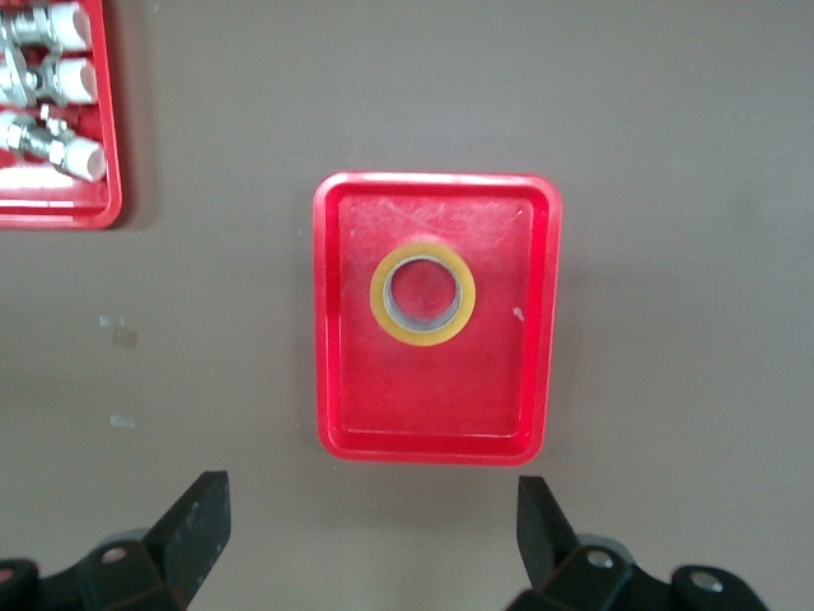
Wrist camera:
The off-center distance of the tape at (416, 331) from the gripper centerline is 2.1 cm to the right.
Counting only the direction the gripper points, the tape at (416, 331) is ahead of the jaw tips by 36.8 cm.
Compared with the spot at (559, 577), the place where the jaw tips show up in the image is higher.
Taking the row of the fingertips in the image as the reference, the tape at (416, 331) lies above it.
